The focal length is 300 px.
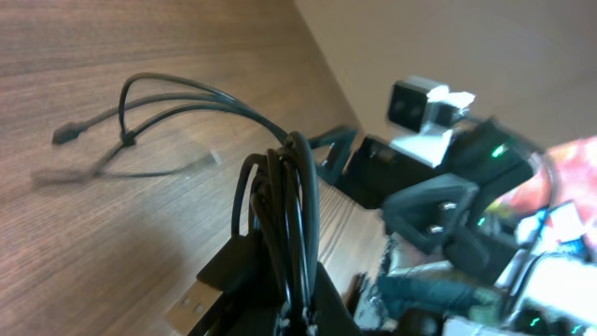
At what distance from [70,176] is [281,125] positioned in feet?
1.152

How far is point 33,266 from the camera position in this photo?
0.238 metres

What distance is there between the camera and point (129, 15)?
38.5 centimetres

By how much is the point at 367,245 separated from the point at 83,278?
0.535m

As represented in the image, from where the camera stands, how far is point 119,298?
276 mm

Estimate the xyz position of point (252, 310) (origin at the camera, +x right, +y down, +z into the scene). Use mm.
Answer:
(-10, 29, 63)

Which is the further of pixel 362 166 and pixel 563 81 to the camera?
pixel 563 81

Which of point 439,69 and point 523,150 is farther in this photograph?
point 439,69

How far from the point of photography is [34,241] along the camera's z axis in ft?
0.801

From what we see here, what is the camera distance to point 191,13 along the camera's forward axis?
47.8 cm

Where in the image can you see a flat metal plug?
(191, 303)

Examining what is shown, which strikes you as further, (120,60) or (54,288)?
(120,60)

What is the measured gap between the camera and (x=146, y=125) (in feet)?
1.155

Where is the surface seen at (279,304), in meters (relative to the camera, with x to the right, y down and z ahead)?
(-0.004, 0.030, 0.067)

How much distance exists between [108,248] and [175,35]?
0.310 meters

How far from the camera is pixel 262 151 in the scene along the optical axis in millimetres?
500

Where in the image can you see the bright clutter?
(560, 223)

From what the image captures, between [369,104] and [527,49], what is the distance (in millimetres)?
372

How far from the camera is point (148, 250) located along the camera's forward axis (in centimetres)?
31.0
